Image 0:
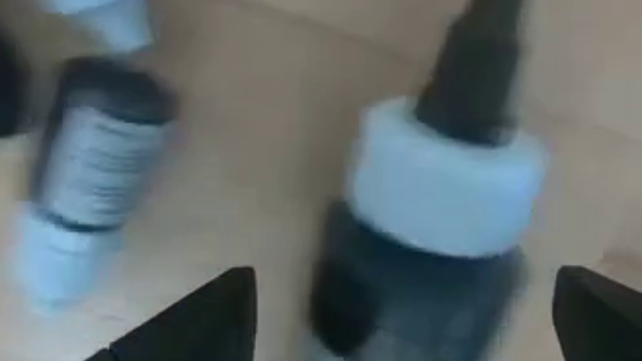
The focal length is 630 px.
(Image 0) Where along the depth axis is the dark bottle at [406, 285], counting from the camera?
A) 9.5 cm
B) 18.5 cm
A
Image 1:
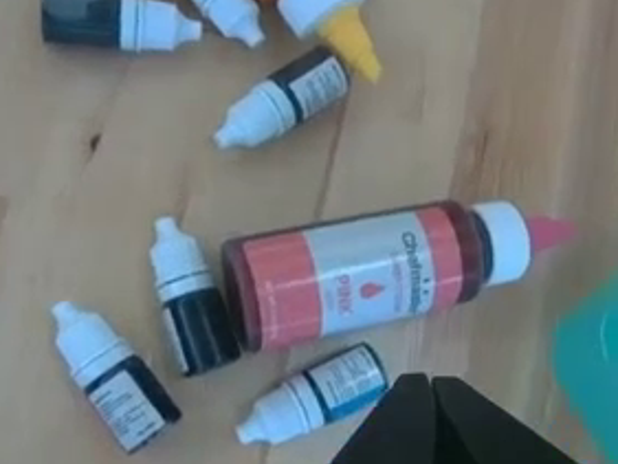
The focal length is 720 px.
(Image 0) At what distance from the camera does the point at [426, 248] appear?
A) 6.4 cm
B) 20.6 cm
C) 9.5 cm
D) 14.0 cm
C
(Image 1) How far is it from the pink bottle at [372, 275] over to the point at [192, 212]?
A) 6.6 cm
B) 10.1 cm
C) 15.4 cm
A
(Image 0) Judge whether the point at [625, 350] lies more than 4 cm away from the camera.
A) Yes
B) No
A
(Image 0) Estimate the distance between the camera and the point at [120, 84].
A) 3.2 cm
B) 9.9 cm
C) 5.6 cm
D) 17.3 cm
B
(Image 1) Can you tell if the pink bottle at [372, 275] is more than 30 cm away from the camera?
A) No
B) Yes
A
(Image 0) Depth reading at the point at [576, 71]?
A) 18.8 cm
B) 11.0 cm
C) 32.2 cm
B
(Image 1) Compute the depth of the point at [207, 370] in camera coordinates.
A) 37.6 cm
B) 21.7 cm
B
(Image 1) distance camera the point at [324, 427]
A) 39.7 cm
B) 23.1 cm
B
